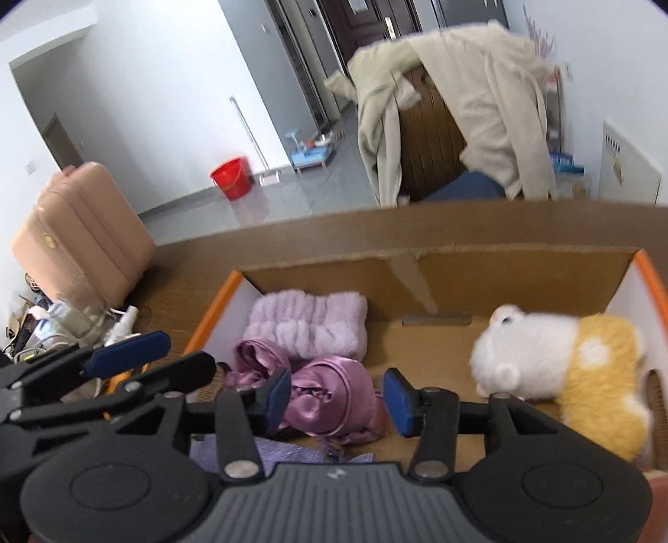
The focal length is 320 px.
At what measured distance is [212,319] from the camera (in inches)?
9.57

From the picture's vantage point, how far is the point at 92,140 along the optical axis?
277.4cm

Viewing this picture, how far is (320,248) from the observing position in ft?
1.261

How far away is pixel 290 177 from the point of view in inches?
104.86

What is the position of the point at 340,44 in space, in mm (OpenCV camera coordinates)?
(74, -3017, 3501)

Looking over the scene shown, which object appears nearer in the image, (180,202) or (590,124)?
(590,124)

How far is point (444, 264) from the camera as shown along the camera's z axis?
0.714 ft

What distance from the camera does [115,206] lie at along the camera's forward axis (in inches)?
16.95

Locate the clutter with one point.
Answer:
(56, 329)

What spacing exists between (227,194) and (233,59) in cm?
120.4

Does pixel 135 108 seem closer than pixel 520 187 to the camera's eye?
No

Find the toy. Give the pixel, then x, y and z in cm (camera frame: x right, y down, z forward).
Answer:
(562, 368), at (13.1, 5.2, 14.4)

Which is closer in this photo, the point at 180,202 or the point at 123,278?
the point at 123,278

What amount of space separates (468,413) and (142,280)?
0.588 m

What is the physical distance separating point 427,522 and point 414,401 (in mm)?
52

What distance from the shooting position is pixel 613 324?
134 millimetres

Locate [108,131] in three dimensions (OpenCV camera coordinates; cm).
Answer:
(-246.3, -160.9, 266.4)

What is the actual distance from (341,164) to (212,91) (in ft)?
4.166

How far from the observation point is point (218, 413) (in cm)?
7.7
